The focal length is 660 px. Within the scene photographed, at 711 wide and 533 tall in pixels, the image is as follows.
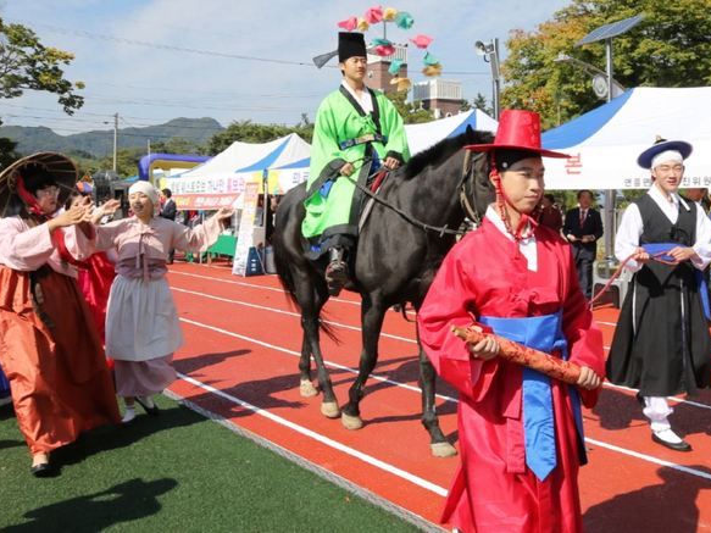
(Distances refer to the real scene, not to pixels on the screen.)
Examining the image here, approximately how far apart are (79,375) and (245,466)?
51.6 inches

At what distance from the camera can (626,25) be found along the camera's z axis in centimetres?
1334

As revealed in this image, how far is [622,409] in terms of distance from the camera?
222 inches

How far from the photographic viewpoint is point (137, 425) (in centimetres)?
513

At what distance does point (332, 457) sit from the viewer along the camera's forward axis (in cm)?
448

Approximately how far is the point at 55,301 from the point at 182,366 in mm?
2929

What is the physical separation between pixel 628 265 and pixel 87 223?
3.65 meters

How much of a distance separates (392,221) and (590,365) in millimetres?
2534

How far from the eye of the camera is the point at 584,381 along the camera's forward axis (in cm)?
238

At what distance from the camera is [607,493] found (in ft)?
13.0

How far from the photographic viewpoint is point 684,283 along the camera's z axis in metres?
4.82

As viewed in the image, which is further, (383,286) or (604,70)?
(604,70)

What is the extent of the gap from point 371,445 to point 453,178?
6.46 feet

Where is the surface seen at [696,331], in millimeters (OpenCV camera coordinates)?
(2442, 462, 4786)

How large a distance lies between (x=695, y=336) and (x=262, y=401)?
347 centimetres

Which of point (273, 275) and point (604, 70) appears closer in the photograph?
point (273, 275)

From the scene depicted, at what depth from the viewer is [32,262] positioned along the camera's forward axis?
4021mm

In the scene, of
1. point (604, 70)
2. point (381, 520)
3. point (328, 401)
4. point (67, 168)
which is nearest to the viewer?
point (381, 520)

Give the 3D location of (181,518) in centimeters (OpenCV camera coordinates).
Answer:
(-95, 137, 355)

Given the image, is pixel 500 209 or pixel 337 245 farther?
pixel 337 245

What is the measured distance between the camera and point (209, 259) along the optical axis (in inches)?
710

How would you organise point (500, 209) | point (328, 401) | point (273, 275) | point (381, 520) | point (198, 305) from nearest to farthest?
point (500, 209) < point (381, 520) < point (328, 401) < point (198, 305) < point (273, 275)

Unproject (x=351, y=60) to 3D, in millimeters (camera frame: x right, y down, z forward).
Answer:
(-31, -1652, 5290)
